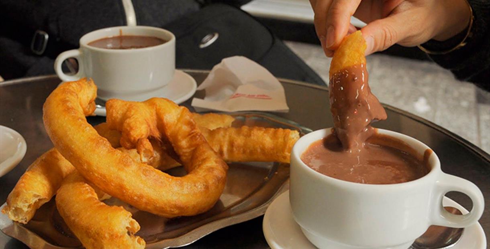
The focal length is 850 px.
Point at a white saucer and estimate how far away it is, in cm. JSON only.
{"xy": [171, 90], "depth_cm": 87.4}
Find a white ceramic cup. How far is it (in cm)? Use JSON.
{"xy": [124, 64], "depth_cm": 82.1}
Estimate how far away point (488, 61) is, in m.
0.89
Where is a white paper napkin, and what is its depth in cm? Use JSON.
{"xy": [241, 88], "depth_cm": 86.6}
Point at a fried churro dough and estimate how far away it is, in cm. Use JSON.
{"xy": [122, 165], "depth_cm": 60.6}
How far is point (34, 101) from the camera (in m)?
0.85
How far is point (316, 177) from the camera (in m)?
0.57
